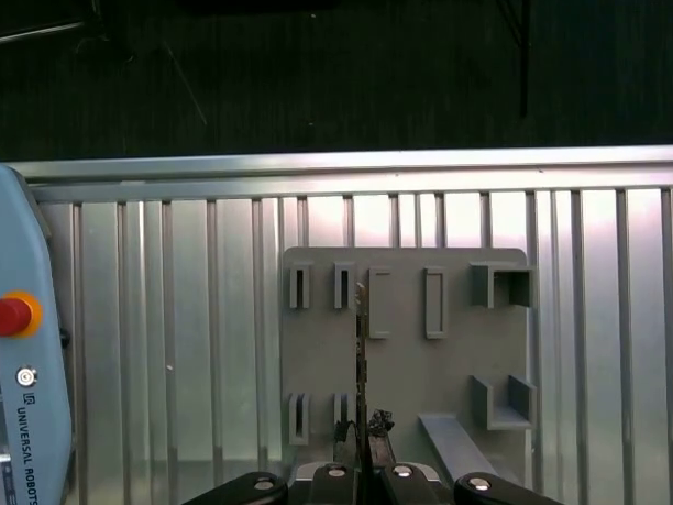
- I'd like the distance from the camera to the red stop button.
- 31.9 centimetres
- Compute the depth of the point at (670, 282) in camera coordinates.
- 37.7 centimetres
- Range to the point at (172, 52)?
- 116.8 centimetres
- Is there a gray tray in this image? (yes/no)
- yes
